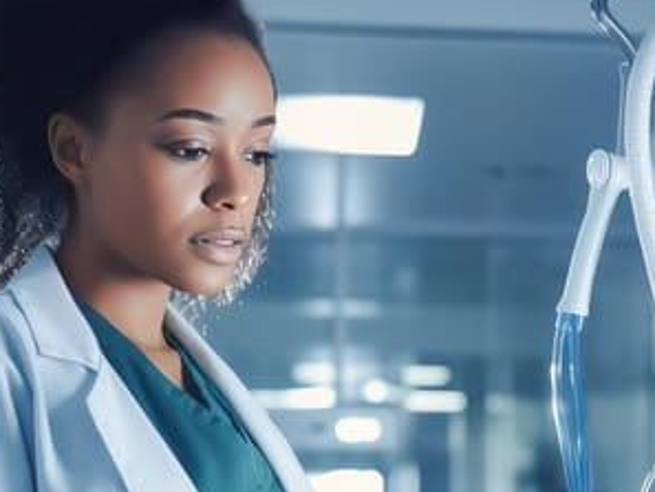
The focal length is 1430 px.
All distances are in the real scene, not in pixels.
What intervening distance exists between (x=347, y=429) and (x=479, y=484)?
24.1 inches

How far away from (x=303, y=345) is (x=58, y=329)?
4.22 m

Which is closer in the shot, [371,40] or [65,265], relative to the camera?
[65,265]

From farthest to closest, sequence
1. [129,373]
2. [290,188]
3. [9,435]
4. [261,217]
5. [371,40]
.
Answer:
[290,188] > [371,40] > [261,217] > [129,373] > [9,435]

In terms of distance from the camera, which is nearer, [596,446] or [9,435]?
[9,435]

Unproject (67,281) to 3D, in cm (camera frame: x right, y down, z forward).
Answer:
(-21, 3, 120)

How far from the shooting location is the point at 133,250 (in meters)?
1.13

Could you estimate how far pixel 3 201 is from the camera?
127 centimetres

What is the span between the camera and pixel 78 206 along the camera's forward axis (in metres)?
1.20

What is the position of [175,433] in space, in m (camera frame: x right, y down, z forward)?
(-0.12, 0.15, 1.14)

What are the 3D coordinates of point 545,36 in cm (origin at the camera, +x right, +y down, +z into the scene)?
(48, -46, 317)

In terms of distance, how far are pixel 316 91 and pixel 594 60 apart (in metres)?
0.73

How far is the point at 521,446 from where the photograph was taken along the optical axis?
17.2ft

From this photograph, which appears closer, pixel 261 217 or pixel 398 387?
pixel 261 217

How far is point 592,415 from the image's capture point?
5165mm

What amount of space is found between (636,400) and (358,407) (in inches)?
41.0

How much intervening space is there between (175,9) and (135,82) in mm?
89

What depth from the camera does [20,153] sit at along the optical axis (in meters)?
1.24

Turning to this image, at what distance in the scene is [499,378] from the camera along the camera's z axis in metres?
5.28

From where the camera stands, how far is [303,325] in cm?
532

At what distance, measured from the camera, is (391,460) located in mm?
5095

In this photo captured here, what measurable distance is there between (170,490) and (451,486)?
4275 millimetres

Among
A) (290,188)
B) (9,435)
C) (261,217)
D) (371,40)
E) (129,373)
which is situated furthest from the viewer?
(290,188)
